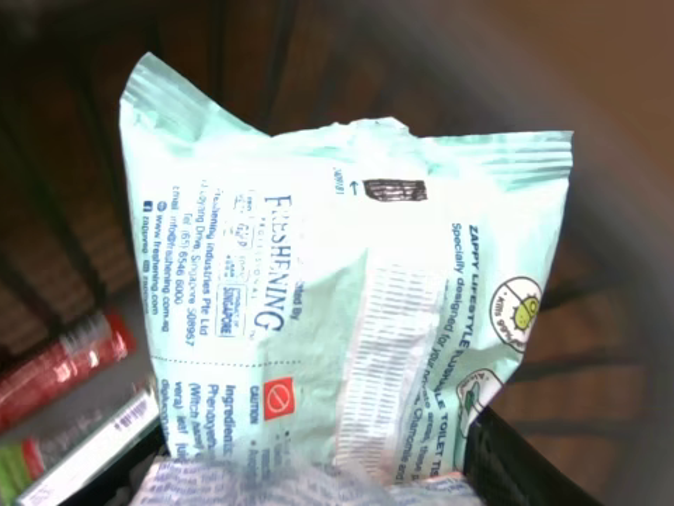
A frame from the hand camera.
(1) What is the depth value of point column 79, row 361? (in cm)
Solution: It's about 33.8 cm away.
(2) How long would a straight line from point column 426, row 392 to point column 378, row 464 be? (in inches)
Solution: 0.6 in or so.
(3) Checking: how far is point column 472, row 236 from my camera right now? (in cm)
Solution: Maybe 8.1 cm.
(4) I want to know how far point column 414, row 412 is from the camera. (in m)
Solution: Approximately 0.082 m.
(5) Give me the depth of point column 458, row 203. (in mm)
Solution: The camera is 84 mm from point column 458, row 203.
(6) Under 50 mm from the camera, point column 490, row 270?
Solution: No.
